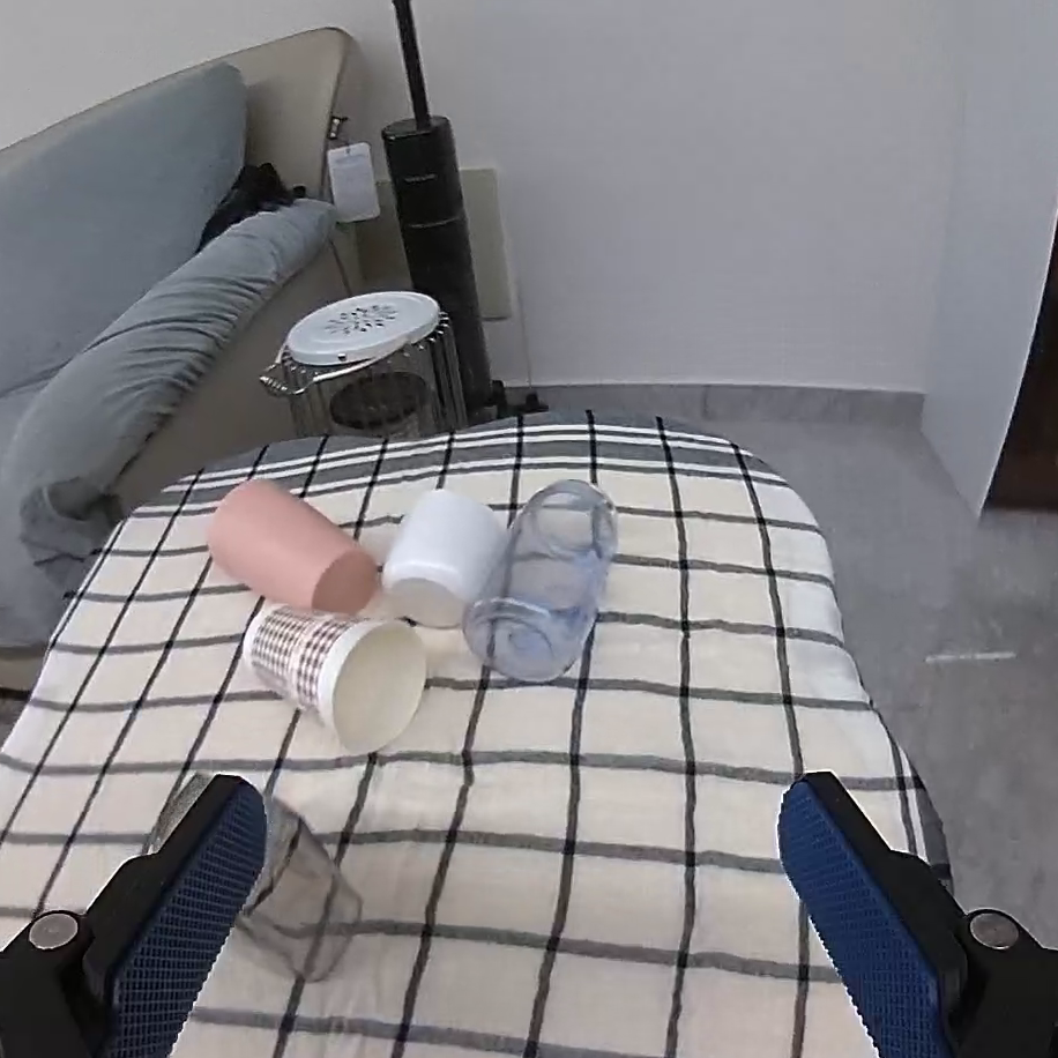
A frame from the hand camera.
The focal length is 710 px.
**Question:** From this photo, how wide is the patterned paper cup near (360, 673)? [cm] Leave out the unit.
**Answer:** 5.7

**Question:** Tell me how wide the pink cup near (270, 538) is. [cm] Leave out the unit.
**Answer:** 6.4

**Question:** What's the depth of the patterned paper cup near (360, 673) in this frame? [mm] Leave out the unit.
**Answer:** 358

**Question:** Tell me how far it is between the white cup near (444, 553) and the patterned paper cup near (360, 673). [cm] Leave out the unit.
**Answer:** 9.3

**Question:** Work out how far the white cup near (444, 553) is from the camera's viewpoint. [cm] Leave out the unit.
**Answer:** 41.4

